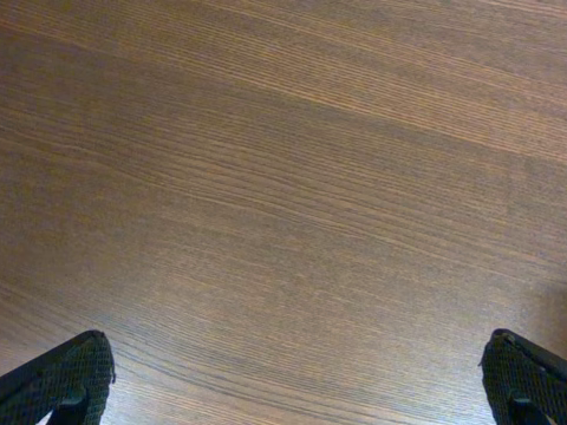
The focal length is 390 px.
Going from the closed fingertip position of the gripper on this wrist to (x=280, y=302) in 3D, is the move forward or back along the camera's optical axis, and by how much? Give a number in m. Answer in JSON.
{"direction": "forward", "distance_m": 0.240}

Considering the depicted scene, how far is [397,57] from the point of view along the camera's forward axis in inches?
12.80

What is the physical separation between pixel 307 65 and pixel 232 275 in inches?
7.66

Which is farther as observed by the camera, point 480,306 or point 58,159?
point 58,159

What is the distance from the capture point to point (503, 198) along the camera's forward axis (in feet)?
1.036

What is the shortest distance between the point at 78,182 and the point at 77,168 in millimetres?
13

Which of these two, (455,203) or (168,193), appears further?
(168,193)

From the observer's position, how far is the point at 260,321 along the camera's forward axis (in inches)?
13.24

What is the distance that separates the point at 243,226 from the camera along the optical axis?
338 mm

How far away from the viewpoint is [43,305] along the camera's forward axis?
0.356 metres

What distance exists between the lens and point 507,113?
1.036ft

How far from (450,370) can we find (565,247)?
14.3 cm

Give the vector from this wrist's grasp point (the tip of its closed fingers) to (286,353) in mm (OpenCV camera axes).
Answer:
(-1, 89, 239)

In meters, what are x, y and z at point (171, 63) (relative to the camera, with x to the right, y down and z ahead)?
(-0.099, -0.132, 0.345)

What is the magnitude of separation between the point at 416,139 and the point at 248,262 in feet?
0.589

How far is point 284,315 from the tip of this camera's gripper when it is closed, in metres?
0.246

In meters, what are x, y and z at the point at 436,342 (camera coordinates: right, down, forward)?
(0.131, 0.112, 0.321)

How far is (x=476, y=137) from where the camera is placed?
0.318m

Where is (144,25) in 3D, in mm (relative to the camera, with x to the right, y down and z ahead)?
(-123, -167, 347)

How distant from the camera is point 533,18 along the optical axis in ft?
1.030

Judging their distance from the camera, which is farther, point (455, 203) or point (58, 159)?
point (58, 159)

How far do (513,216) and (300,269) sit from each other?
18.7 cm

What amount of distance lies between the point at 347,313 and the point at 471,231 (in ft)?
0.416

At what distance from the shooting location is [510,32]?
316 mm

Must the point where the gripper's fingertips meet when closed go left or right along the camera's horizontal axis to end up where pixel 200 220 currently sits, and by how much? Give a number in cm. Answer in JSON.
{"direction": "left", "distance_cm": 7.7}
